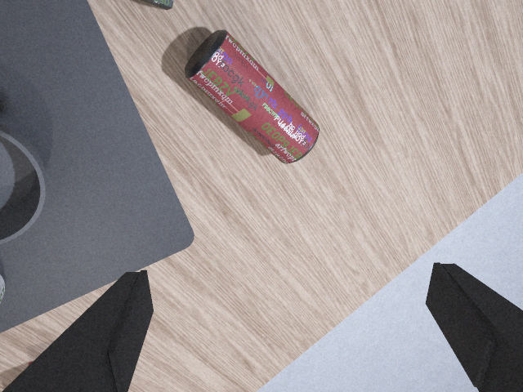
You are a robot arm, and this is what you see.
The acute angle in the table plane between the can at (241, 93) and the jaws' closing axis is 45 degrees.
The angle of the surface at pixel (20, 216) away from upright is 14 degrees.
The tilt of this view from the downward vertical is 30 degrees.
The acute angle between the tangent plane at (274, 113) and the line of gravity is 88 degrees.
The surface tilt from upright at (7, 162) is 90 degrees.
